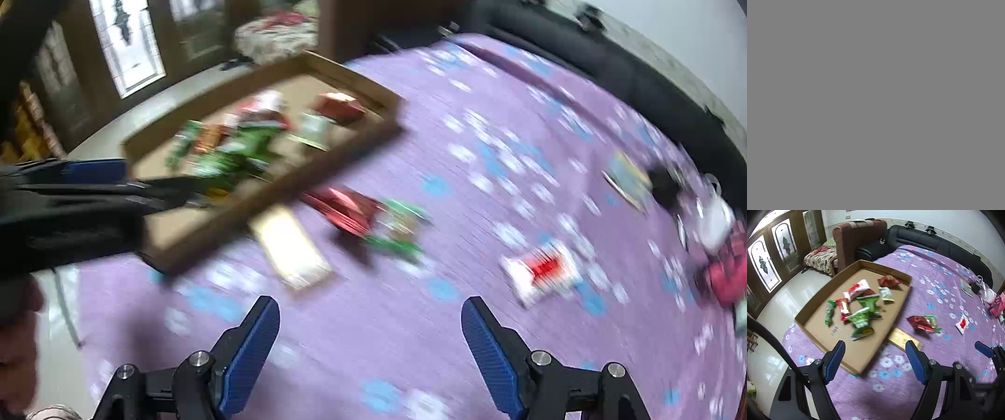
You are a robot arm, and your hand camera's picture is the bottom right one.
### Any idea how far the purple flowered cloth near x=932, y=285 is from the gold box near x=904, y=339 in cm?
24.1

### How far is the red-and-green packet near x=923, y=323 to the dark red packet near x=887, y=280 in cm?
15.7

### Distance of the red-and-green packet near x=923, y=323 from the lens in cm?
19.0

